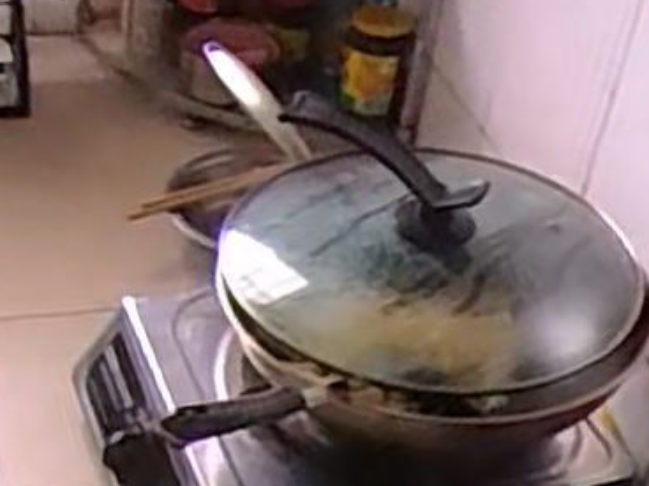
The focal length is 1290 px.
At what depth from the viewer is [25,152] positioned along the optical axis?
4.797 ft

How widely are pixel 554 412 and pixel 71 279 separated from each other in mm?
552

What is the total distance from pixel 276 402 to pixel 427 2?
734 millimetres

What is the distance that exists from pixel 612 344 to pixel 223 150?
2.047 feet

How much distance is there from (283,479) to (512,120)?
1.651 feet

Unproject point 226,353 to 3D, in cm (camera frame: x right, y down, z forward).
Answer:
(-8.3, 9.4, 108.9)

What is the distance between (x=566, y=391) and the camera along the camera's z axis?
87.3 centimetres

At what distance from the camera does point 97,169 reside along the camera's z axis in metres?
1.415

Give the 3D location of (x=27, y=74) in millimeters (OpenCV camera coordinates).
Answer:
(-379, -215, 1615)

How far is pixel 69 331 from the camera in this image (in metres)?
1.204

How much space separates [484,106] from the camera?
132.8 cm

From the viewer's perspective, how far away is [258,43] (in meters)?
1.527

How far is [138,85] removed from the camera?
1.570 metres

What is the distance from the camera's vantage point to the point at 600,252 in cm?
98.5

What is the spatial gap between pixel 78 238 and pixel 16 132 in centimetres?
28.0

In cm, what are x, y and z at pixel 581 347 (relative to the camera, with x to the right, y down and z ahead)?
(18.1, 7.4, 92.9)

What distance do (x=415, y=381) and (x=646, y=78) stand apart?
13.17 inches

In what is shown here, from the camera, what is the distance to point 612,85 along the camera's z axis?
105.8 centimetres
